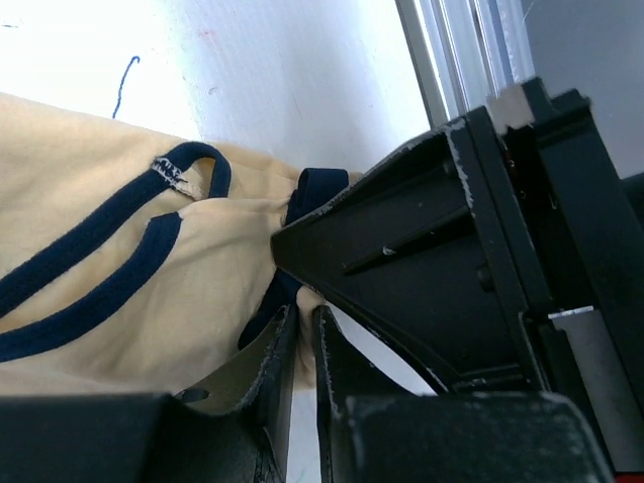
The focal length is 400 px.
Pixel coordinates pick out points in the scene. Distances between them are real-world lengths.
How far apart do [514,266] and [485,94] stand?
0.179 m

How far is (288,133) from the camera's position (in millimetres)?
159

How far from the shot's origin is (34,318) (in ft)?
0.362

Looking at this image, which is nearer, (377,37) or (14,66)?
(14,66)

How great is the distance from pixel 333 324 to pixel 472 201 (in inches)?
2.36

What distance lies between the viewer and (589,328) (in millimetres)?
71

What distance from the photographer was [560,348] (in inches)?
2.92

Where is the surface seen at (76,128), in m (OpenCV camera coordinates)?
(-0.072, -0.033, 0.116)

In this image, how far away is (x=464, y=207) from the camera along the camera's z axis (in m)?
0.094

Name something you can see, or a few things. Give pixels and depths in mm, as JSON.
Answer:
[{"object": "underwear", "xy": [120, 292], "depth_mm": 119}]

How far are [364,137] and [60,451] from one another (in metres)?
0.168

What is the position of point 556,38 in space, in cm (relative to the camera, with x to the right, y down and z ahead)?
(15.6, -13.4, 25.7)

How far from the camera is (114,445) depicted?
38 mm

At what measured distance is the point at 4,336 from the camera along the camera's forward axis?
0.102 meters

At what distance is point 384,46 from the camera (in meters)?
0.186

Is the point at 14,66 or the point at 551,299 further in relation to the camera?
the point at 14,66

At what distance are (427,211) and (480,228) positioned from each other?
0.022 meters

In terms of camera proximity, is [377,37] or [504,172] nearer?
[504,172]
